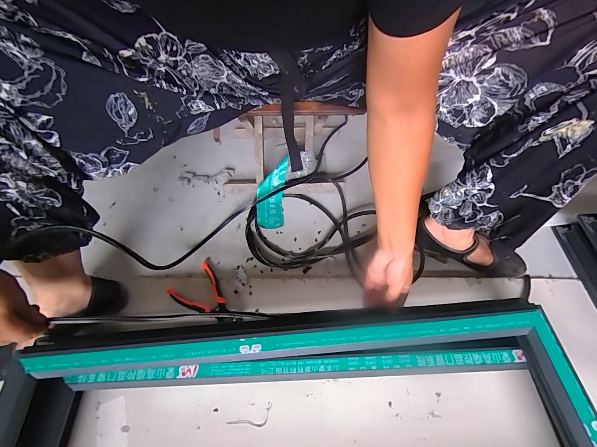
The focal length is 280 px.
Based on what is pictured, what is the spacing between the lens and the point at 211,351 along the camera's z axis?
427 millimetres

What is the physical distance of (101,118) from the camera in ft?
1.144

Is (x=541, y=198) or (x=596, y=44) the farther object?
(x=541, y=198)

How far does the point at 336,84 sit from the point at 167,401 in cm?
62.1

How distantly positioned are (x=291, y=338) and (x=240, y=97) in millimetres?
372

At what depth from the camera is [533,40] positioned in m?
0.289

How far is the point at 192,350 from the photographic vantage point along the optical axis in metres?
0.426

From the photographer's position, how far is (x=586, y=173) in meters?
0.349

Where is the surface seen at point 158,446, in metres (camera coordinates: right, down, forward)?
(-0.237, 0.377, 0.475)

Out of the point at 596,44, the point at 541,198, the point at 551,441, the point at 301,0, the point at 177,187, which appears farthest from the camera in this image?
the point at 177,187

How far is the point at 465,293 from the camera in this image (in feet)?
1.983

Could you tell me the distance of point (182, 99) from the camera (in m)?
0.383

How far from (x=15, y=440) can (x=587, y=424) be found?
764 mm

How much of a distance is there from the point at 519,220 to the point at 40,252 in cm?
72.4

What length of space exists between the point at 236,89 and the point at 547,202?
1.584 ft

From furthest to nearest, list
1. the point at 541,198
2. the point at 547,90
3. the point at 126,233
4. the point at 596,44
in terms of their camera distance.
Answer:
the point at 126,233 → the point at 541,198 → the point at 547,90 → the point at 596,44

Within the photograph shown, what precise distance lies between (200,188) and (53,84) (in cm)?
46.1

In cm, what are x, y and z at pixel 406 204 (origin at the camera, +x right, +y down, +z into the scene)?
(15.6, -2.8, 40.6)

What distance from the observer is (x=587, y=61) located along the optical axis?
0.279 m

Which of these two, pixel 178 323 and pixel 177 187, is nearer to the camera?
pixel 178 323

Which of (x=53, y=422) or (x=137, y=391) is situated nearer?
(x=53, y=422)

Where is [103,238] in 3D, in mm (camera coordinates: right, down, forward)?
(-299, 22, 431)

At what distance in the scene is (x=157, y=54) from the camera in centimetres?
35.6
